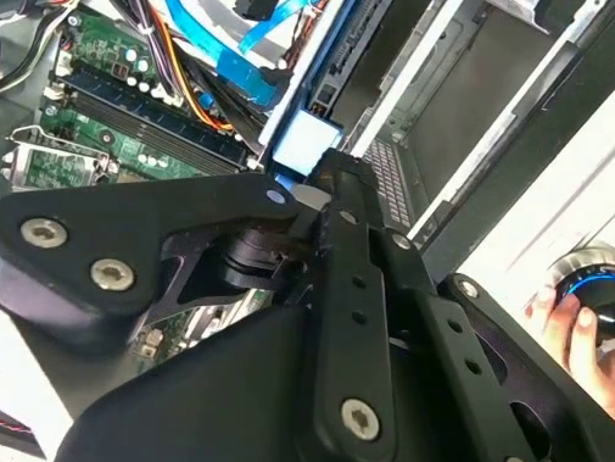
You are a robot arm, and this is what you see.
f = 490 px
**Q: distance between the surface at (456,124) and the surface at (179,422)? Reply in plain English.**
Somewhere around 26.1 centimetres.

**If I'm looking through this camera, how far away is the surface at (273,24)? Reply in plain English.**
It's 26.6 centimetres away.

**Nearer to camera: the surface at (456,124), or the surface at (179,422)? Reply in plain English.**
Looks like the surface at (179,422).

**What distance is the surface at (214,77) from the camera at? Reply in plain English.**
Estimated at 29.4 centimetres.

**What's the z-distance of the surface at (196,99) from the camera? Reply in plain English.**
About 30.2 centimetres from the camera.

